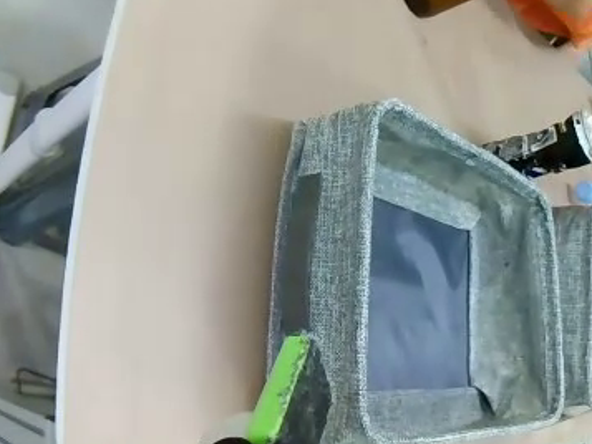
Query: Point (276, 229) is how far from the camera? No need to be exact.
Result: 425 mm.
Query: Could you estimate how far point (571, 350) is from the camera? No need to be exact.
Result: 551 mm.
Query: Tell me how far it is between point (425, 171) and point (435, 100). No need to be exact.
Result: 142 mm.
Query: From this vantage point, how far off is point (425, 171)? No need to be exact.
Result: 489 mm.
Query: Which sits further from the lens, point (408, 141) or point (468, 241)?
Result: Point (468, 241).
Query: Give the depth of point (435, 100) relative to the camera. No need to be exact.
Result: 598 mm.
